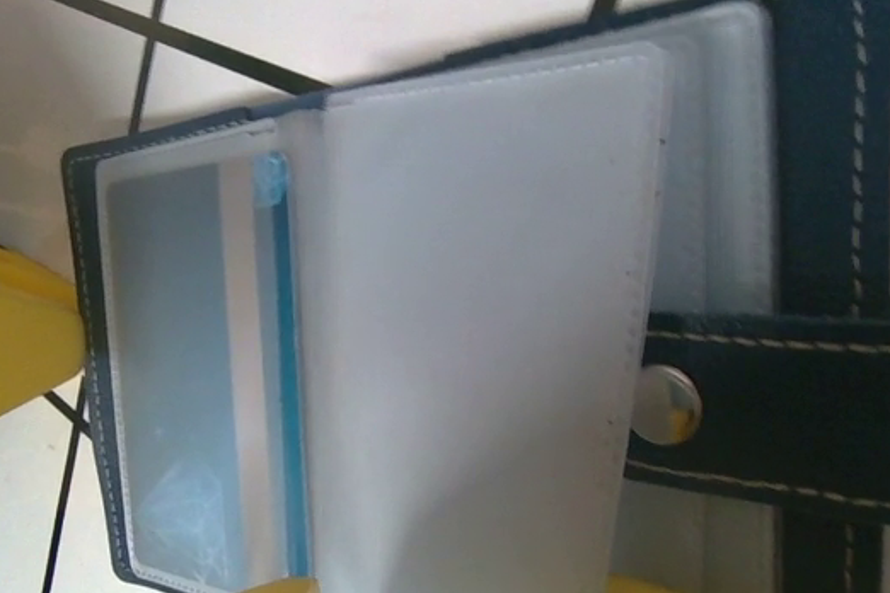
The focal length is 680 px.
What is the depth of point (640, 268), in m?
0.083
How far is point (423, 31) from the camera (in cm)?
11.1
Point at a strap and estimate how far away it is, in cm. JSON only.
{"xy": [834, 418], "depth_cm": 7.1}
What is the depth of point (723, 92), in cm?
8.2
